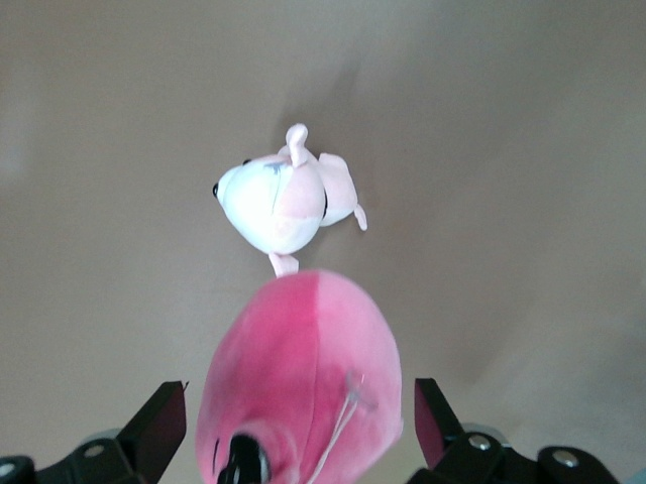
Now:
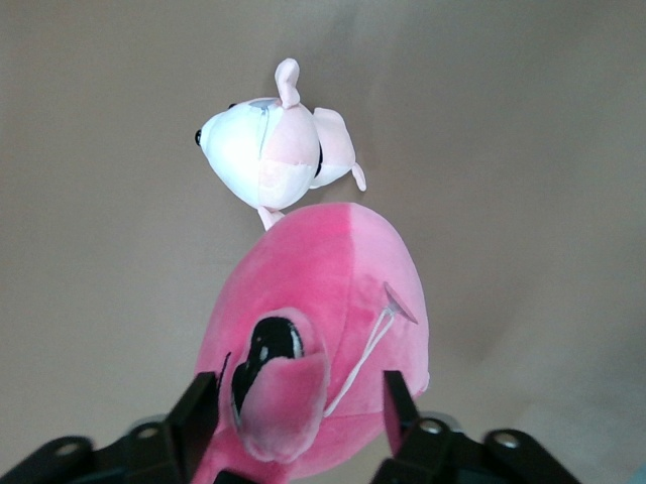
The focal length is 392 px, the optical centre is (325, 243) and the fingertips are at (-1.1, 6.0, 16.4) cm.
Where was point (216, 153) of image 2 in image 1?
[232, 207]
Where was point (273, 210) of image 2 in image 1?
[282, 255]
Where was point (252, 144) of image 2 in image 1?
[265, 201]
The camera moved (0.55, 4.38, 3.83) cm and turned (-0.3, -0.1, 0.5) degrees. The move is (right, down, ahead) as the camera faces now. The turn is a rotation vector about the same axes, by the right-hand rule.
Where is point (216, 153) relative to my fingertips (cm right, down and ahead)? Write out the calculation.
Match in image 1: (232, 207)
Lens distortion: small
With the camera's turn undone = (232, 207) rotated by (0.3, 0.1, -0.5) degrees = (232, 206)
Disparity in y = 206 − 153 = 53 px
Pixels from centre = 206 − 243 = -37 px
Depth = (focal length × move down − pixels from centre × move ahead) / disparity = (392 × 4.38 − (-37) × 3.83) / 53 = (1716.96 − (-141.71)) / 53 = 1858.67 / 53 = 35.1 cm
Right of the camera = (x − centre x) × depth / focal length = (216 − 325) × 35.1 / 392 = -9.8 cm
Down from the camera = (y − centre y) × depth / focal length = (153 − 243) × 35.1 / 392 = -8.1 cm
From the fingertips = (right, down, depth) − fingertips = (-9.8, -8.1, 35.1) − (-1.1, 6.0, 16.4) = (-8.7, -14.1, 18.7) cm
Between the fingers? no
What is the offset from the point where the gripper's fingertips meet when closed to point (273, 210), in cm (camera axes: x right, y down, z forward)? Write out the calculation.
Match in image 1: (282, 255)
Lens distortion: small
With the camera's turn undone = (282, 255) rotated by (0.3, 0.1, -0.5) degrees = (283, 253)
Disparity in y = 253 − 210 = 43 px
Pixels from centre = 253 − 243 = 10 px
Depth = (focal length × move down − pixels from centre × move ahead) / disparity = (392 × 4.38 − 10 × 3.83) / 43 = (1716.96 − 38.3) / 43 = 1678.66 / 43 = 39.0 cm
Right of the camera = (x − centre x) × depth / focal length = (273 − 325) × 39.0 / 392 = -5.2 cm
Down from the camera = (y − centre y) × depth / focal length = (210 − 243) × 39.0 / 392 = -3.3 cm
From the fingertips = (right, down, depth) − fingertips = (-5.2, -3.3, 39.0) − (-1.1, 6.0, 16.4) = (-4.1, -9.3, 22.6) cm
Between the fingers? no
